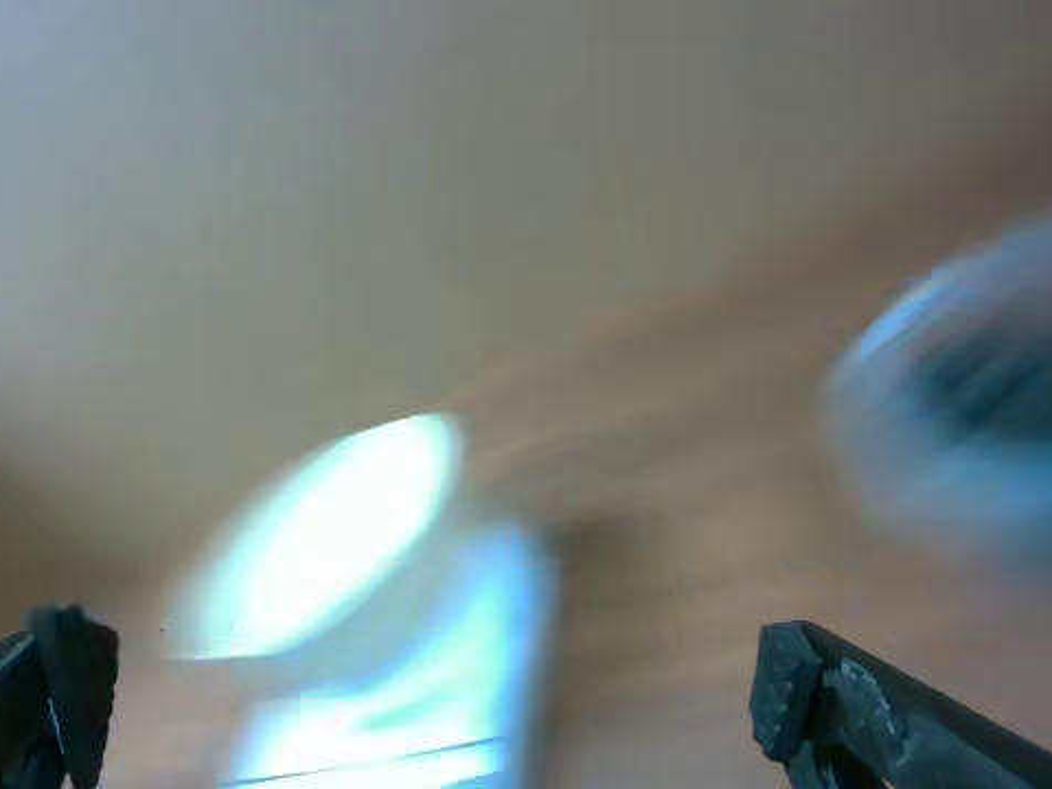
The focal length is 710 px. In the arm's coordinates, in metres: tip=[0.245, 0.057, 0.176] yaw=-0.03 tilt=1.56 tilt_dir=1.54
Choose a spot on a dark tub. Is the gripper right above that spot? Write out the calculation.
Dark tub: at (1009, 395)
Going straight down, the gripper lands: below the image
Offset right in the image ≈ 0.129 m
Offset up in the image ≈ 0.132 m
Image right, in the arm's axes = (cos(yaw), sin(yaw)) = (cos(-0.03), sin(-0.03)) = (1.000, -0.030)
Image up, in the arm's axes = (-sin(yaw), cos(yaw)) = (0.030, 1.000)
Move = offset right · image right + offset up · image up = 0.129 · (1.000, -0.030) + 0.132 · (0.030, 1.000) = (0.133, 0.128) m
Target = tip + move = (0.245, 0.057) + (0.133, 0.128) = (0.378, 0.185) m
Length of the move = √(0.133² + 0.128²) = 0.185 m
Lined up (within 0.02 m)? 0.185 ≥ 0.02, so no
